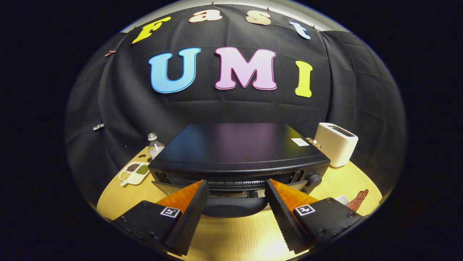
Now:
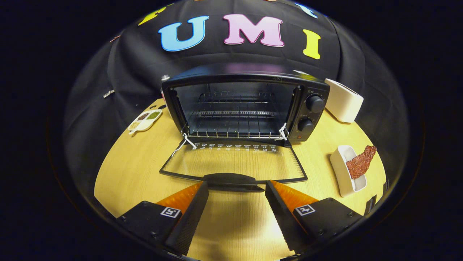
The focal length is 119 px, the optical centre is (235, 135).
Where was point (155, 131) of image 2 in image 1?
[146, 188]
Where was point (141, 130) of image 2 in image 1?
[132, 183]
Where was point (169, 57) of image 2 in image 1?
[158, 99]
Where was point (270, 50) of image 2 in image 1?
[262, 95]
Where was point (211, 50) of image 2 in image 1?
[201, 95]
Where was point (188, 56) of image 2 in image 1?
[178, 102]
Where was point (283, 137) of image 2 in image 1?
hidden
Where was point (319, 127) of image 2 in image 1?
hidden
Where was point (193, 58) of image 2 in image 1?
[183, 105]
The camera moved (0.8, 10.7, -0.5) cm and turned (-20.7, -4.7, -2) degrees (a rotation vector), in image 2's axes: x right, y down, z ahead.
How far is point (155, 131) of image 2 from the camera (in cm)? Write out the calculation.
In image 1: (146, 188)
Lens distortion: too large to triangulate
Estimated depth ~ 38.3 cm
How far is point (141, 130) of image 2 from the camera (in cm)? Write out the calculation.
In image 1: (132, 183)
Lens distortion: too large to triangulate
Estimated depth ~ 38.3 cm
